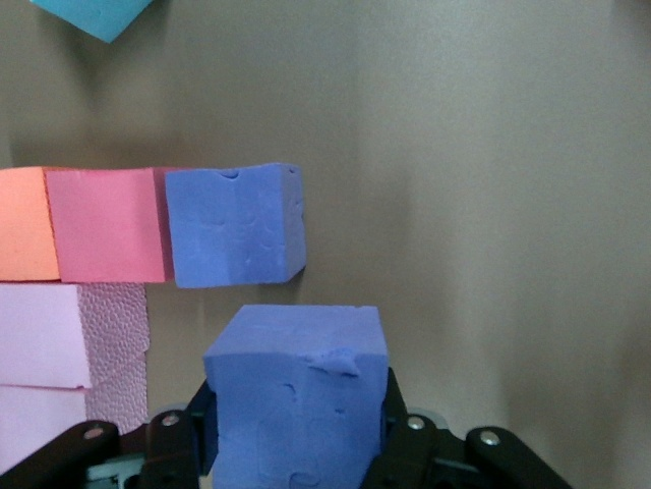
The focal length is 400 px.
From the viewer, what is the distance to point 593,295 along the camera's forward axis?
0.775ft

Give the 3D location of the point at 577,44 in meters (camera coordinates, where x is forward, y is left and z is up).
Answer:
(0.216, -0.138, 0.113)

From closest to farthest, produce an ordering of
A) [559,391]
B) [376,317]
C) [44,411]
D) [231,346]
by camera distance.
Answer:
1. [231,346]
2. [376,317]
3. [44,411]
4. [559,391]

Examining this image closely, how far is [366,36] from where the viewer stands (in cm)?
22.8

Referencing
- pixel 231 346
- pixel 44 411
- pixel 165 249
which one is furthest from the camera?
pixel 44 411

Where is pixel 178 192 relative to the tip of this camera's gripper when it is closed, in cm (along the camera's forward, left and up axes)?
(2.9, 6.4, 9.0)

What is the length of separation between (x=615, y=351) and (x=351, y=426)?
20.2 cm

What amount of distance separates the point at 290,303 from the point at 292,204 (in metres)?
0.074

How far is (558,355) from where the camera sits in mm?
244

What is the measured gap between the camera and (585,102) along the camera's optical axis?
0.220 metres

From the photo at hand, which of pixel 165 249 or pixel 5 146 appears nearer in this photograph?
pixel 165 249

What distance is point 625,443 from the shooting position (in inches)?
9.75

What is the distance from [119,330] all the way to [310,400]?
16.9 cm

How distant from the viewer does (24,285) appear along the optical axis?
213 mm

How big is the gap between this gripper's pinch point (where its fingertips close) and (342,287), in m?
0.098

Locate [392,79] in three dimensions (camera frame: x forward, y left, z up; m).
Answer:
(0.230, -0.037, 0.099)

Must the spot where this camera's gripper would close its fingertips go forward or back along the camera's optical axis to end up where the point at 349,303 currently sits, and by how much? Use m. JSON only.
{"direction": "forward", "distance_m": 0.090}

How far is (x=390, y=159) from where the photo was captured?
238mm

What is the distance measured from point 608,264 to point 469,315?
0.086 metres

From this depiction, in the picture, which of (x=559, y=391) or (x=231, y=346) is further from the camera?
(x=559, y=391)

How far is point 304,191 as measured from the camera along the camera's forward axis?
24.6cm

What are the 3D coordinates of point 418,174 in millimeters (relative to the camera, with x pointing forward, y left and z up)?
(237, -54, 44)

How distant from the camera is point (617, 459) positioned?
250 mm

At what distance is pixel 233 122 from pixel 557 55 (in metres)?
0.192

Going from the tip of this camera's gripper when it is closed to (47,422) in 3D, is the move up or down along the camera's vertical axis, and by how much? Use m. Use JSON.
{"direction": "down", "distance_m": 0.038}

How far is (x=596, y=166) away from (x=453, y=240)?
9.0cm

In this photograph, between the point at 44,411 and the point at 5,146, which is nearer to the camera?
the point at 44,411
